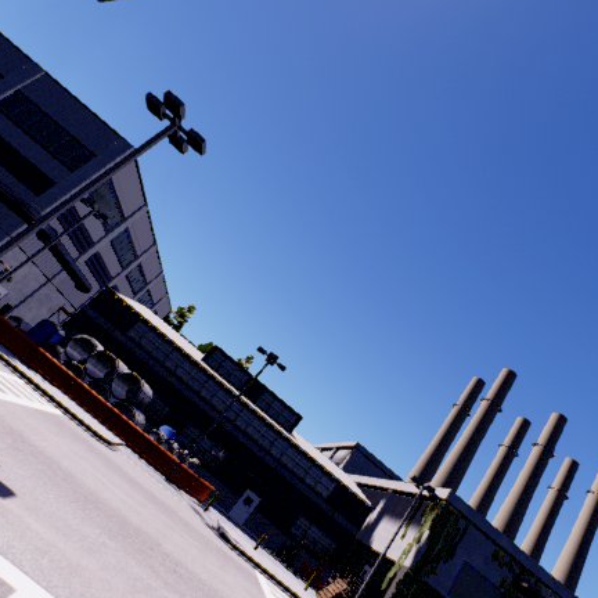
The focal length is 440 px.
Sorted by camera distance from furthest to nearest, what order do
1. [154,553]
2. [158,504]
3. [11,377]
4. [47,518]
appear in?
[11,377] → [158,504] → [154,553] → [47,518]

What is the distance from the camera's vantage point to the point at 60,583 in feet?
23.2

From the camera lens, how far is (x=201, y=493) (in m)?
29.3

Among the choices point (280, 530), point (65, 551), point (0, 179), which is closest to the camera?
point (65, 551)

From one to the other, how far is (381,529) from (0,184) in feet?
122

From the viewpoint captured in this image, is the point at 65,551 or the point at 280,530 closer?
the point at 65,551

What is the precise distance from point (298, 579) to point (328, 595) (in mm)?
3967

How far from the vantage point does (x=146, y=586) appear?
31.1 ft

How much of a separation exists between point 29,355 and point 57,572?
2470 centimetres

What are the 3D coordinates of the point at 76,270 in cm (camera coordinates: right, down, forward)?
(-1698, -206, 3684)

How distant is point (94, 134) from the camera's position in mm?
33728

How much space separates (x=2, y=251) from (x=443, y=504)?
96.2 ft

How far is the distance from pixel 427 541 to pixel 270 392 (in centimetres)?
1941

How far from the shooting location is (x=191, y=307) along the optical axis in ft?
225

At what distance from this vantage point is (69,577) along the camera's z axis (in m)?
7.46

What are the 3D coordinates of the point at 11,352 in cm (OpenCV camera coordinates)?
(-1702, 333, 2866)

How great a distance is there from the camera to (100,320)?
128ft

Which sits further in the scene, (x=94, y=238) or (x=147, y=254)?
(x=147, y=254)

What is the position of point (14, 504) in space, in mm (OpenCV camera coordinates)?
(-5181, 3828, 8641)

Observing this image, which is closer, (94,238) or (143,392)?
(143,392)

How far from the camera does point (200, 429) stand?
37.4 metres

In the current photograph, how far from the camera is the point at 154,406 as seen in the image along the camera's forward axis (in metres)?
37.5

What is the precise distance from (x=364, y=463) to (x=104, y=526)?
5304 cm
